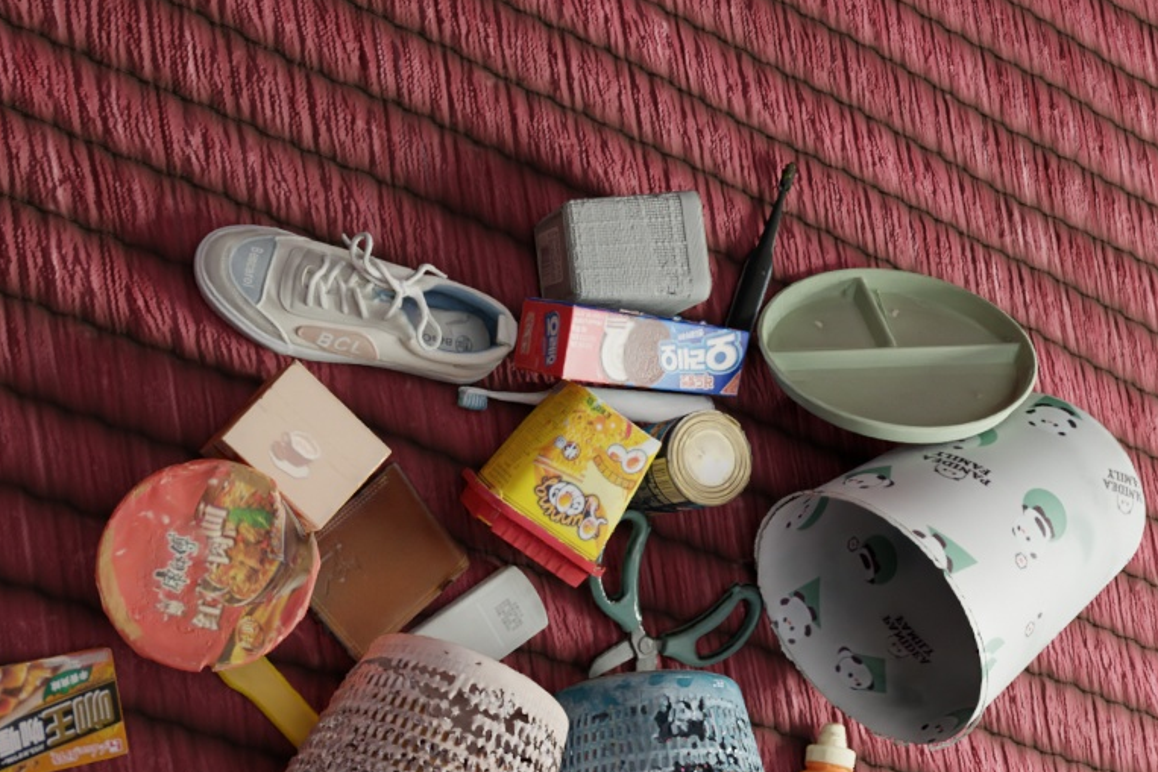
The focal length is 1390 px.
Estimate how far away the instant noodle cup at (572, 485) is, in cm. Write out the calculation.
Edges: (615, 410), (513, 547)
Real size across the line of sight ≈ 12.8 cm
Size in the image = √((615 − 513)² + (547 − 410)²) = 171 px
Depth = focal length × real size / size in the image = 1390 × 12.8 / 171 = 104.0 cm
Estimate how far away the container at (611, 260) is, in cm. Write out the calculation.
Edges: (535, 253), (708, 253)
Real size across the line of sight ≈ 13.8 cm
Size in the image = 708 − 535 = 173 px
Depth = focal length × real size / size in the image = 1390 × 13.8 / 173 = 110.9 cm
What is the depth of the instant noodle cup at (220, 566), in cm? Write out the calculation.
Edges: (95, 565), (319, 565)
Real size across the line of sight ≈ 15.1 cm
Size in the image = 319 − 95 = 224 px
Depth = focal length × real size / size in the image = 1390 × 15.1 / 224 = 93.7 cm
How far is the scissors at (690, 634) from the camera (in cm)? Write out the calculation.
Edges: (590, 594), (758, 594)
Real size across the line of sight ≈ 13.6 cm
Size in the image = 758 − 590 = 168 px
Depth = focal length × real size / size in the image = 1390 × 13.6 / 168 = 112.5 cm
